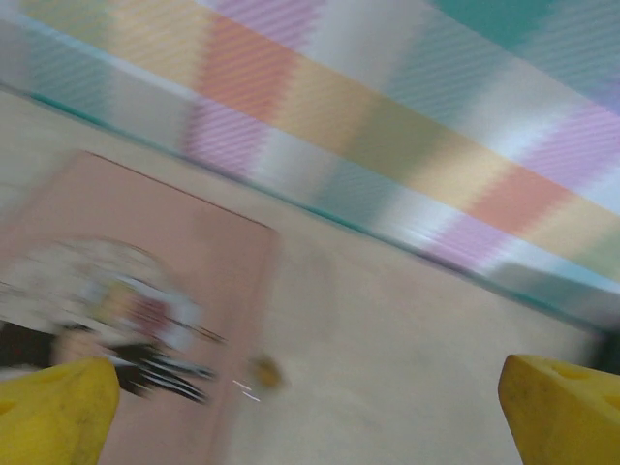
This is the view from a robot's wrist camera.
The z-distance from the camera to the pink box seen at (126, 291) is 24.7 centimeters.
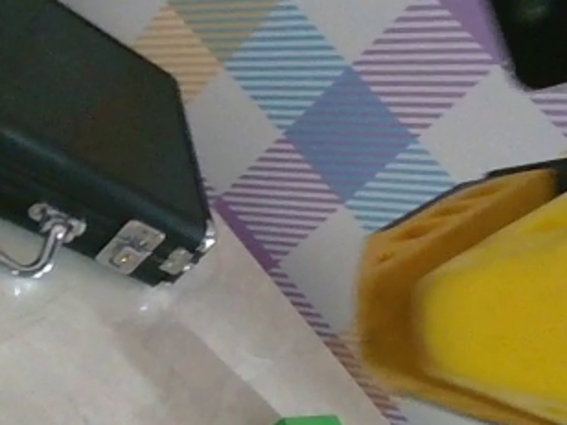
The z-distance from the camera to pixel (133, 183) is 44.3 centimeters.
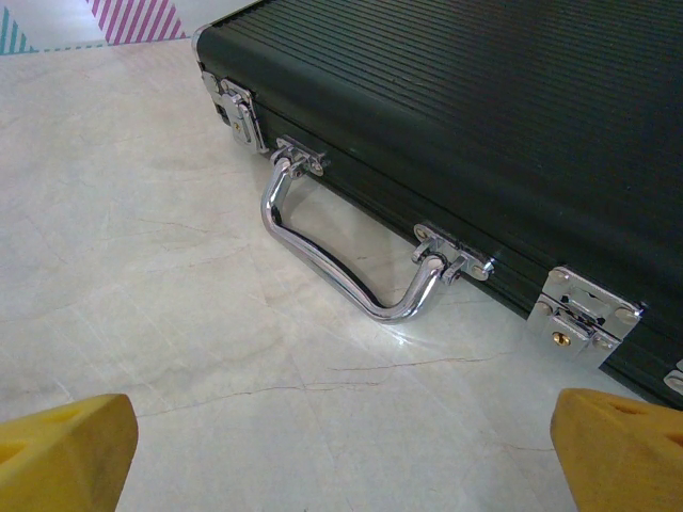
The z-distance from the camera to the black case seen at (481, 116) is 15.5 centimeters.
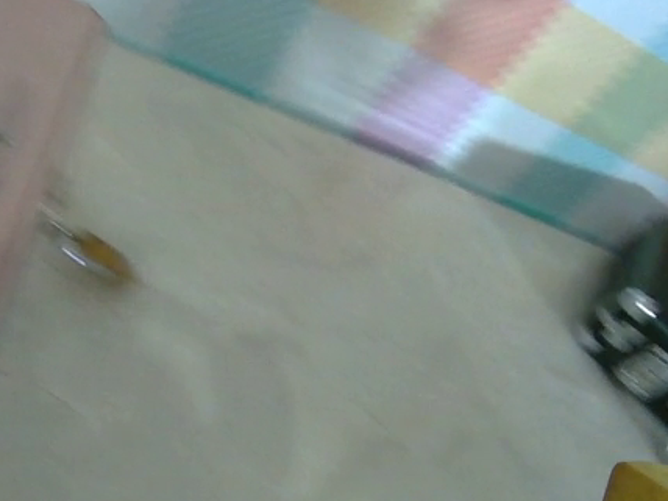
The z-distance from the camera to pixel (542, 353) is 47.5 centimeters.
